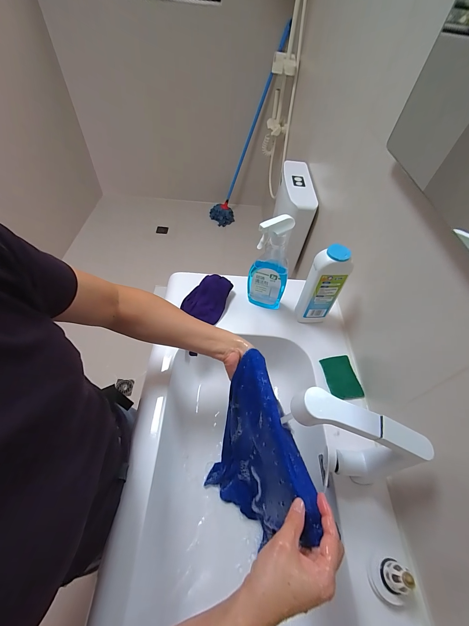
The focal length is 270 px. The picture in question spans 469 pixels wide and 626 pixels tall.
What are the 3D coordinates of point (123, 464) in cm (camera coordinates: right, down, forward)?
(-17.5, 23.8, 41.8)

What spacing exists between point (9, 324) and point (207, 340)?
1.007 ft

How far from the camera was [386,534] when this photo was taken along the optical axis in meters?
0.434

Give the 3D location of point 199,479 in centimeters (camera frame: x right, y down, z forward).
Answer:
(-7.7, 36.2, 57.7)

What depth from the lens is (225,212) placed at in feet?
7.453

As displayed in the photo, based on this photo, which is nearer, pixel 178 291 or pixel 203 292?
pixel 203 292

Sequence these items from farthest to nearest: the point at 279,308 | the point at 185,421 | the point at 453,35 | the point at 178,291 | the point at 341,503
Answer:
the point at 453,35
the point at 178,291
the point at 279,308
the point at 185,421
the point at 341,503

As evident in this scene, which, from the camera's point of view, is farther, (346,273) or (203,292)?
(203,292)

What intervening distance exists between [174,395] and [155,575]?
12.51 inches

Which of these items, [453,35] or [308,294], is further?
[453,35]

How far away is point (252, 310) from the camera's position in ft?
2.371

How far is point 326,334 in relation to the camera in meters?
0.676

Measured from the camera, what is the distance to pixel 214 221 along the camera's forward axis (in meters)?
2.321

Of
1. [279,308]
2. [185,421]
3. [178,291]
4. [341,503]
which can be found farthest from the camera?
[178,291]

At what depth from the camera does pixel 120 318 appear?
44.1 cm

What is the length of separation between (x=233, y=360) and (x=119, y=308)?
0.226 meters

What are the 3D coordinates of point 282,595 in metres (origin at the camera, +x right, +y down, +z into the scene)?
(0.046, 0.268, 0.252)

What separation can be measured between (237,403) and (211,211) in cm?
208.3

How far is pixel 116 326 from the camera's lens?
17.98 inches

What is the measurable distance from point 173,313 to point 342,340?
1.384 feet

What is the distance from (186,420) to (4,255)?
52.3cm

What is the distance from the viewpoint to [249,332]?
678 millimetres

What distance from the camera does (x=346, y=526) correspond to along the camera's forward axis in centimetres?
44.3
